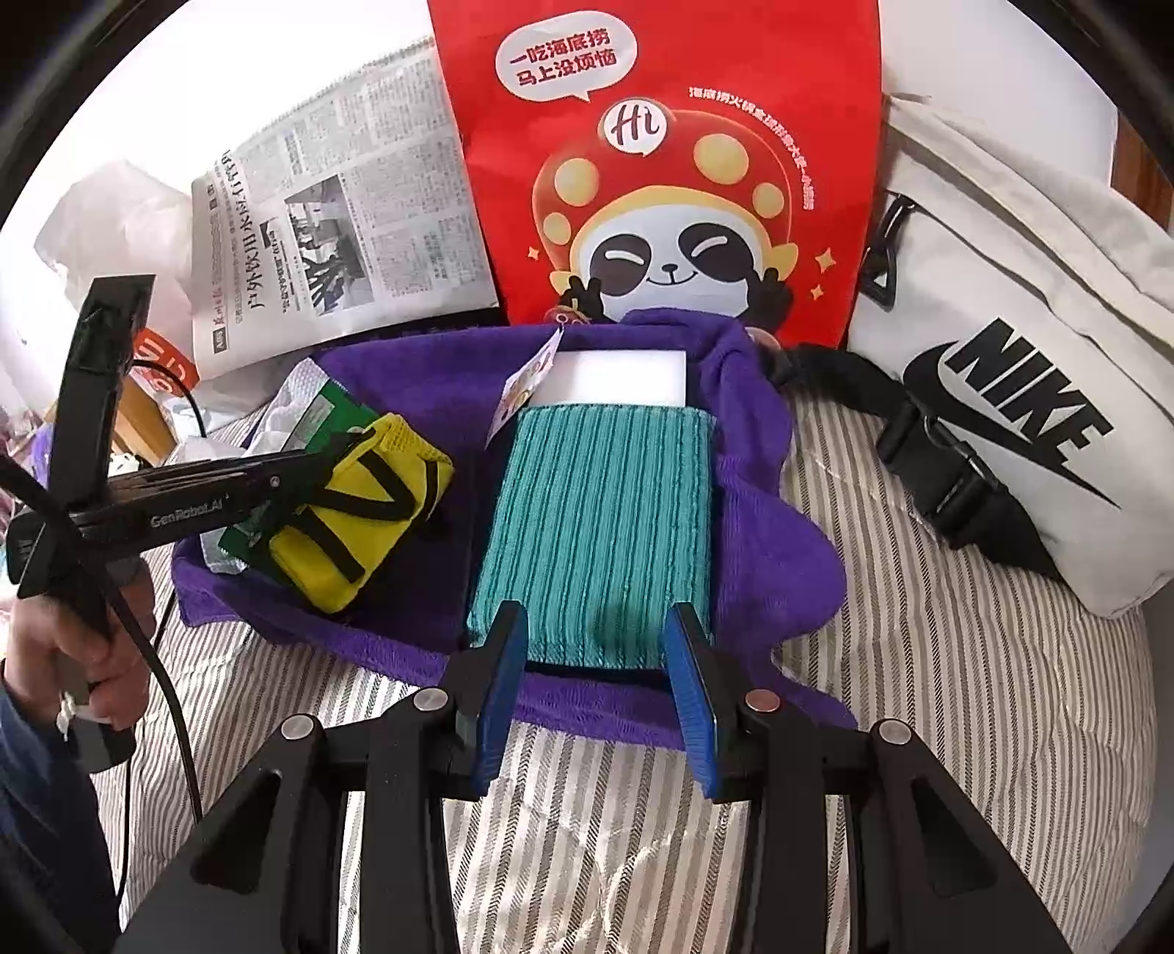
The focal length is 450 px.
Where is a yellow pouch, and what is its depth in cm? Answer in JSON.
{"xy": [393, 478], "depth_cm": 21.7}
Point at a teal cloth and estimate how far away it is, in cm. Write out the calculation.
Location: (601, 518)
Endpoints: (491, 531), (709, 541)
Span in the image = √((709 − 491)² + (541 − 531)²) = 218 px
Real span ≈ 8.4 cm
Distance = focal length × real span ÷ span in the image = 450 × 8.4 ÷ 218 = 17.3 cm
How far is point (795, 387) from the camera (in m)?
0.259
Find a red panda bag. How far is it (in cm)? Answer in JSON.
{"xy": [687, 153], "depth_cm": 17.7}
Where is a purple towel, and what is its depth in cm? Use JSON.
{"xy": [776, 571], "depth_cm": 15.1}
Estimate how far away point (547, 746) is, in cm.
15.9
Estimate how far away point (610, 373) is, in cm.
23.3
